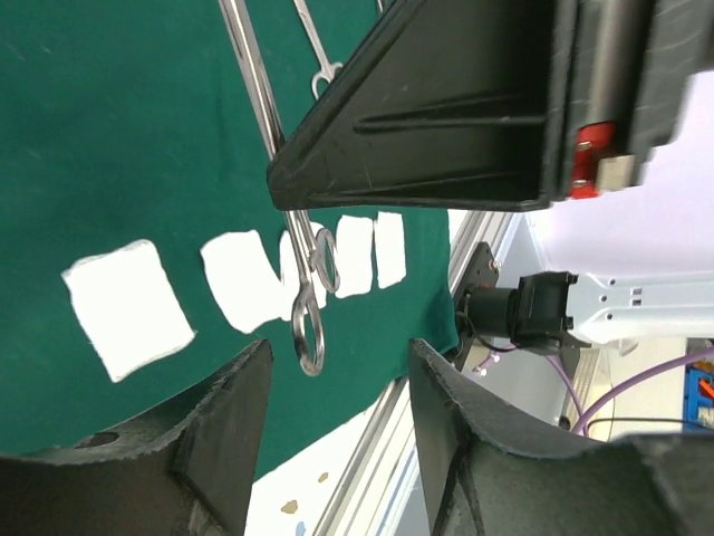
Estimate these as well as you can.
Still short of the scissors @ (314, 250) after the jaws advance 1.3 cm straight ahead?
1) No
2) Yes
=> 2)
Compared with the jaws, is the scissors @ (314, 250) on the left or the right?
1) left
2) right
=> 1)
